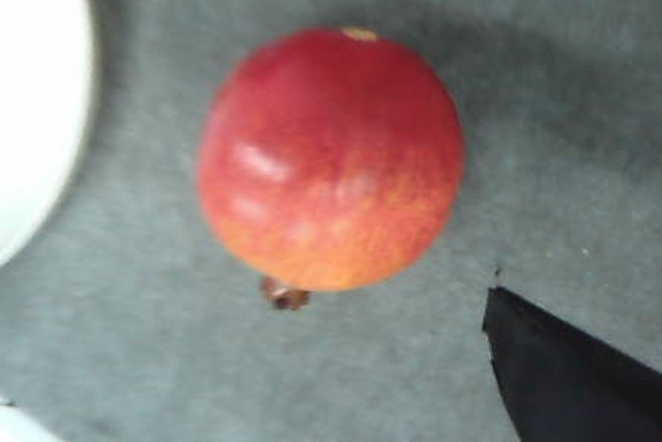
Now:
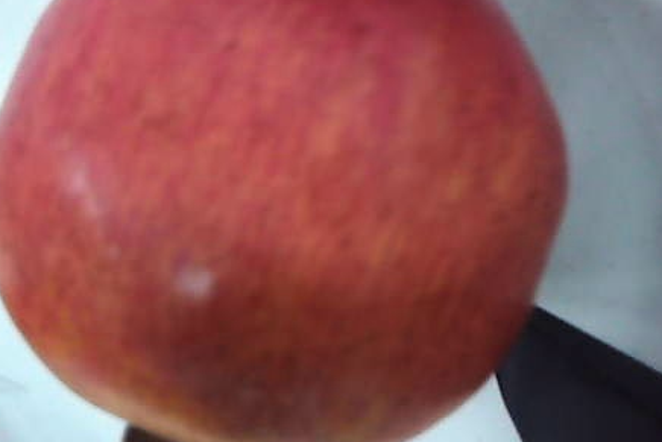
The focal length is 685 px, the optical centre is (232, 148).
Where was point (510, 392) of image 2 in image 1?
on the gripper
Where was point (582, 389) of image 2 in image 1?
on the gripper
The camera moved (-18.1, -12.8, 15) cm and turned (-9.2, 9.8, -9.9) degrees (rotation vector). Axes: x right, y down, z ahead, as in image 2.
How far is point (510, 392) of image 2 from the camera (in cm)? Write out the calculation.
Same point in image 1: it moves with the camera, so can't triangulate
Depth by eye ≈ 10.4 cm
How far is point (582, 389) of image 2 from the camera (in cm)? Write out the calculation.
Same point in image 1: it moves with the camera, so can't triangulate
Depth by eye ≈ 8.9 cm
